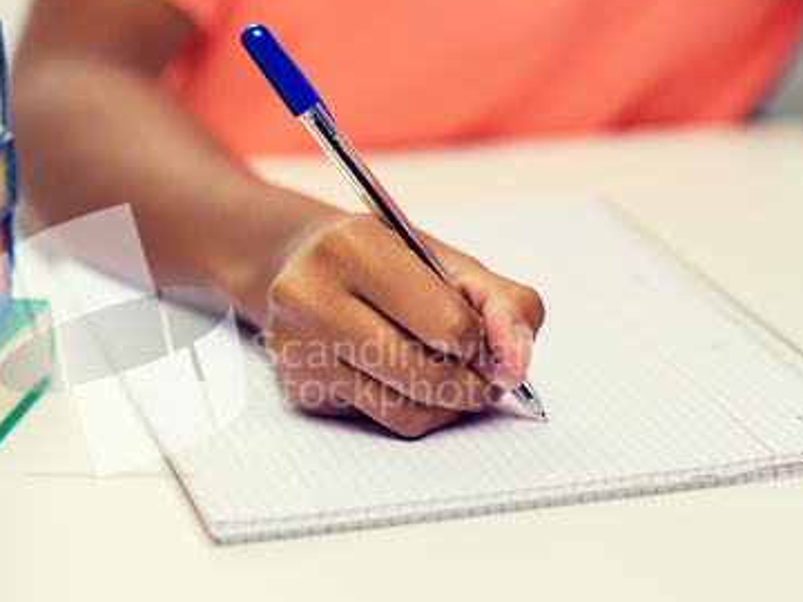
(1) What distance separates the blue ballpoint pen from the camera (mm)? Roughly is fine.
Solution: ~419 mm.
